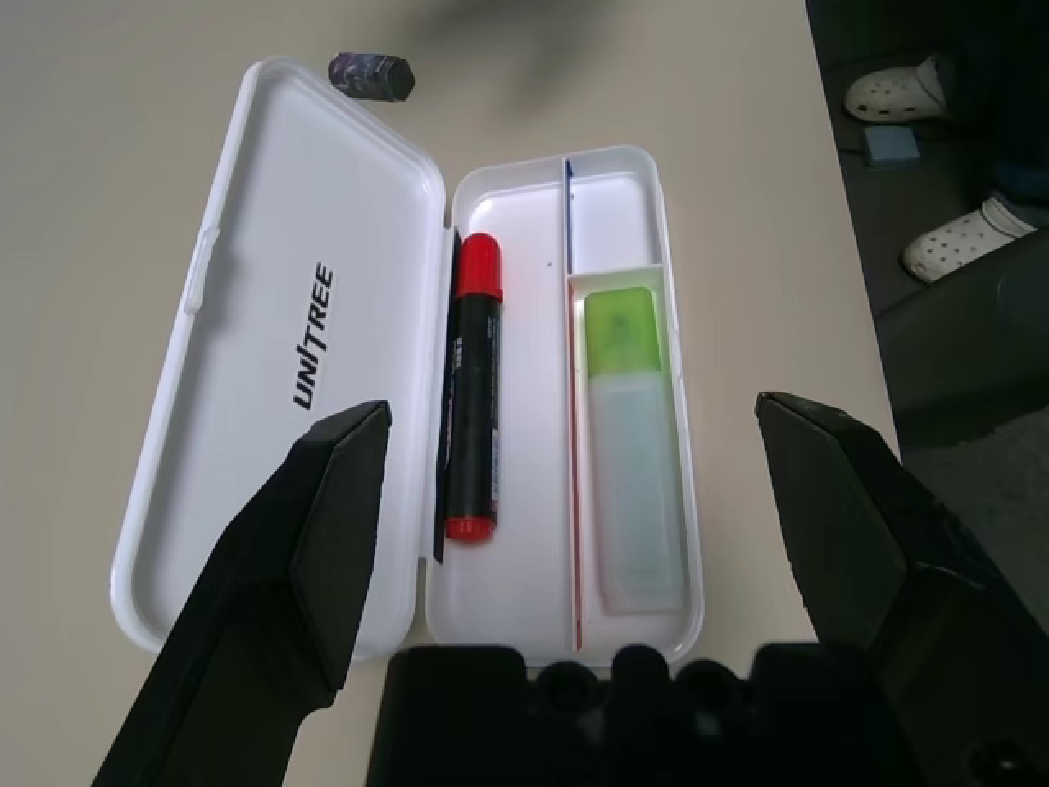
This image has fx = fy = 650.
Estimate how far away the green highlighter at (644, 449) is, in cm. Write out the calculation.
True size ≈ 2.8 cm
Opposite edges: (592, 453), (674, 447)
Size in pixels = √((674 - 592)² + (453 - 447)²) = 82 px
Distance from the camera = focal length × true size / size in pixels = 650 × 2.8 / 82 = 22.2 cm
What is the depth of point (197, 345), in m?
0.170
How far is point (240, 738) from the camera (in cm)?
7.3
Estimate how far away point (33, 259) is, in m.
0.316
